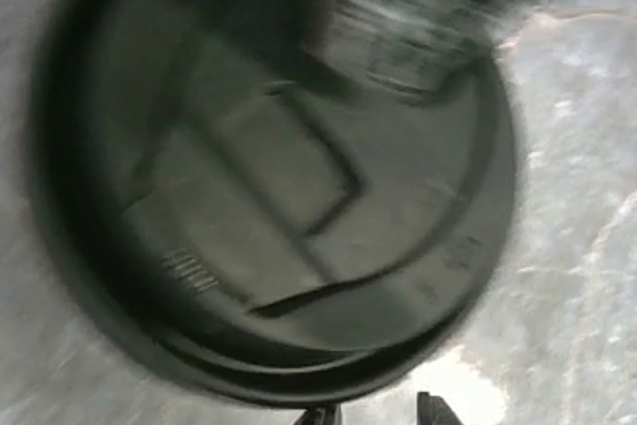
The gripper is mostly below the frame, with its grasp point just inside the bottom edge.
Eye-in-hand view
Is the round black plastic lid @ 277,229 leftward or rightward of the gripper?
Should be left.
